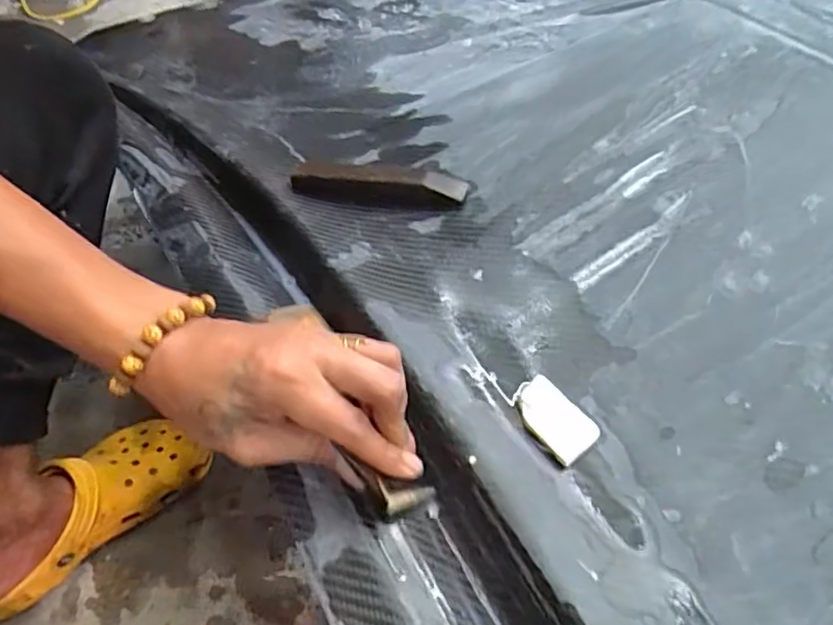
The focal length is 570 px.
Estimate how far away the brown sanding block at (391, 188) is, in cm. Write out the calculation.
Edges: (290, 180), (470, 190)
Actual size ≈ 13.7 cm
Size in pixels = √((470 - 290)² + (190 - 180)²) = 180 px
Depth = focal length · actual size / size in pixels = 570 · 13.7 / 180 = 43.4 cm
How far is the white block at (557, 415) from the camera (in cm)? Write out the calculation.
Edges: (520, 385), (586, 452)
Actual size ≈ 5.1 cm
Size in pixels = √((586 - 520)² + (452 - 385)²) = 94 px
Depth = focal length · actual size / size in pixels = 570 · 5.1 / 94 = 30.9 cm
